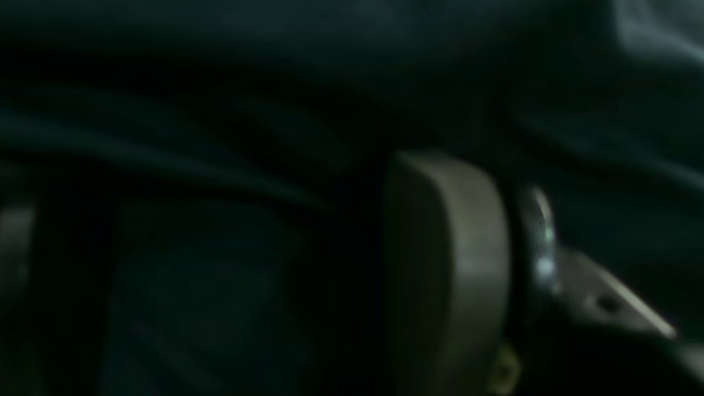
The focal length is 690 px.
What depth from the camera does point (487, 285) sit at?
3.30 inches

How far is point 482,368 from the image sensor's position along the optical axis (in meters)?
0.087

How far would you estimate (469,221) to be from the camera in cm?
8.6

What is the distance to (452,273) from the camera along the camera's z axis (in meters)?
0.084

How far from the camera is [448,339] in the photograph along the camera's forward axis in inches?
3.36
